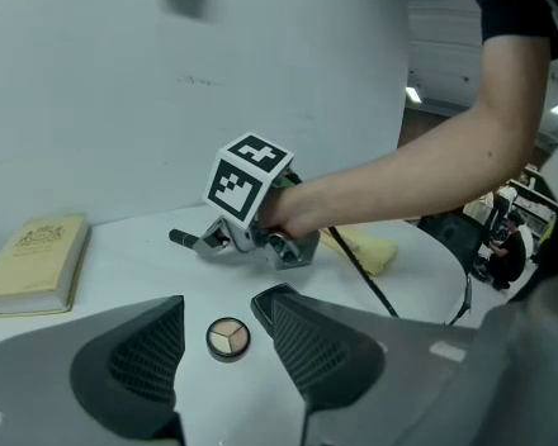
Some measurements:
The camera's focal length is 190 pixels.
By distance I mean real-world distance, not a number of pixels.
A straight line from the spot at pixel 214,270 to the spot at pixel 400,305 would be 12.3 inches long.
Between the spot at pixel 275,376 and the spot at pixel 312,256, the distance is 6.0 inches.
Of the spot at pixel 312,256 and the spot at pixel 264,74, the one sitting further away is the spot at pixel 264,74.
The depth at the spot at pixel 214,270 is 11.7 inches.
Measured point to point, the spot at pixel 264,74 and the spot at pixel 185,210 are 17.2 inches apart.
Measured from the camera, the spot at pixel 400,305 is 11.8 inches away.
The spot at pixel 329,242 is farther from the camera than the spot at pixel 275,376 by 9.8 inches.
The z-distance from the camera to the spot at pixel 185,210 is 17.4 inches.
